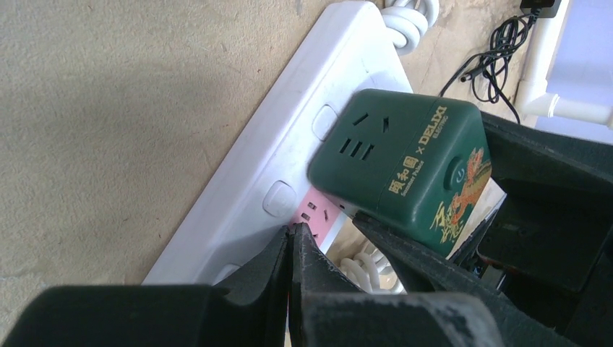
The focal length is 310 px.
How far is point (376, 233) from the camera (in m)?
0.125
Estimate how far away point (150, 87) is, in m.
0.117
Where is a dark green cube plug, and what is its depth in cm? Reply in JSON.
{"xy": [401, 163], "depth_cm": 11.7}
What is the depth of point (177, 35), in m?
0.117
